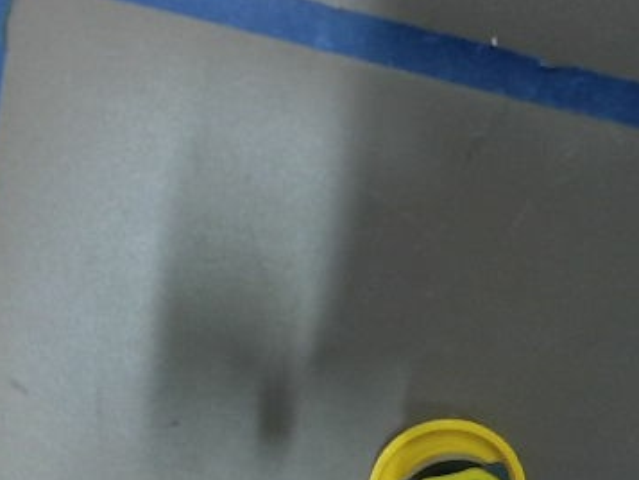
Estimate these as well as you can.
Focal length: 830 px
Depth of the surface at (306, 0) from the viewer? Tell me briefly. Roughly 187 millimeters from the viewpoint.
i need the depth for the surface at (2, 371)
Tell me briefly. 203 millimeters from the camera.
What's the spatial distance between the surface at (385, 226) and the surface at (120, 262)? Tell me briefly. Estimated: 62 millimeters.
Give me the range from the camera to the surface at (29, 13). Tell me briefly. Around 190 millimeters.
